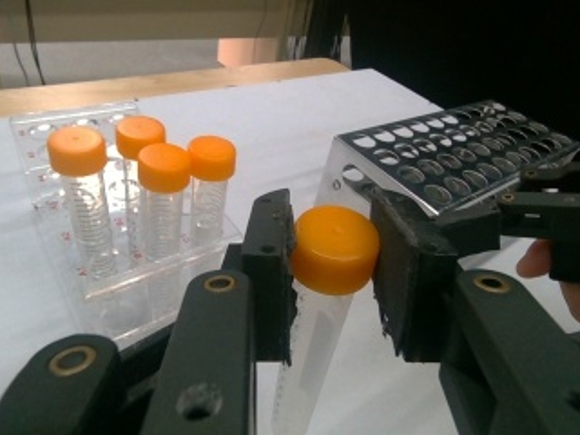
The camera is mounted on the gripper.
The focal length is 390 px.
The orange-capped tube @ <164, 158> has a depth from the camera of 15.4 centimetres.
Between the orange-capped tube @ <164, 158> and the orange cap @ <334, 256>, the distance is 9.1 centimetres.
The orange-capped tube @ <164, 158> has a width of 1.6 centimetres.
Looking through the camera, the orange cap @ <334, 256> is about 9.4 centimetres away.
